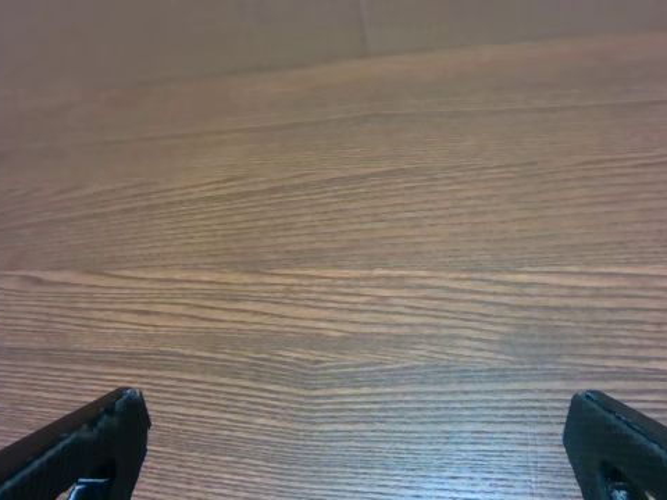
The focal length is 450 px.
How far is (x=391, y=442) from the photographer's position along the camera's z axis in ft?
0.745

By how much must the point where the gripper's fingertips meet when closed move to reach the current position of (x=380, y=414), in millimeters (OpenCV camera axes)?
(20, 53, 143)

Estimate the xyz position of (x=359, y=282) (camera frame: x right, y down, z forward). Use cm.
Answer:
(1.8, 2.2, 30.7)

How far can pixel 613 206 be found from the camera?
1.016 feet

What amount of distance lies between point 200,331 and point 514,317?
0.201 metres

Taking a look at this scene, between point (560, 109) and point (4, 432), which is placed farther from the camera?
point (560, 109)

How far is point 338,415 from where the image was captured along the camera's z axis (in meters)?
0.243

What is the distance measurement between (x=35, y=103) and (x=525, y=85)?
688 mm

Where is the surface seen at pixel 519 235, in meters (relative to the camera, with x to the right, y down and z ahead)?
(0.130, -0.010, 0.308)

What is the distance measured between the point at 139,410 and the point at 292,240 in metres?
0.260

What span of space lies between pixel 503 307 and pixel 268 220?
0.199 m

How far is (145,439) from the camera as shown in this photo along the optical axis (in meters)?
0.099

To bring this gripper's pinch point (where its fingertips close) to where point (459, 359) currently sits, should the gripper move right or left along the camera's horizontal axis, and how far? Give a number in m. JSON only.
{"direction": "right", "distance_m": 0.067}

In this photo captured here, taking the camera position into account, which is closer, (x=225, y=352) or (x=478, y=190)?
(x=225, y=352)

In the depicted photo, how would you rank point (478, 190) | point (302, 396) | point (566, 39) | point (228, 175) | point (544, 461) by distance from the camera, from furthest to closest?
point (566, 39), point (228, 175), point (478, 190), point (302, 396), point (544, 461)

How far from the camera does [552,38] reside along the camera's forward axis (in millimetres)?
521

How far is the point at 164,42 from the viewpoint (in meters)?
0.622

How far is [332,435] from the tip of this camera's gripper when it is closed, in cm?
15.4

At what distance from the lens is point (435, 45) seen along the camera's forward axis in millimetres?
557

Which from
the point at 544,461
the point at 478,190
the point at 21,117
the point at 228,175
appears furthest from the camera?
the point at 21,117

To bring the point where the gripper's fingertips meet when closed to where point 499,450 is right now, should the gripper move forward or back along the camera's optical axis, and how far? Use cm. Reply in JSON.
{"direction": "forward", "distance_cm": 11.8}

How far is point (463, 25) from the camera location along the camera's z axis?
534 millimetres

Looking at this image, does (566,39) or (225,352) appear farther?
(566,39)

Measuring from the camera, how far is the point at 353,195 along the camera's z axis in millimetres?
378

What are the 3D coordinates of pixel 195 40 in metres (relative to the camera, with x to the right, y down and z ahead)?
(-0.185, -0.281, 0.612)

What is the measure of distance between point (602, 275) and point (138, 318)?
1.021 ft

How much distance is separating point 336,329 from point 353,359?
24 millimetres
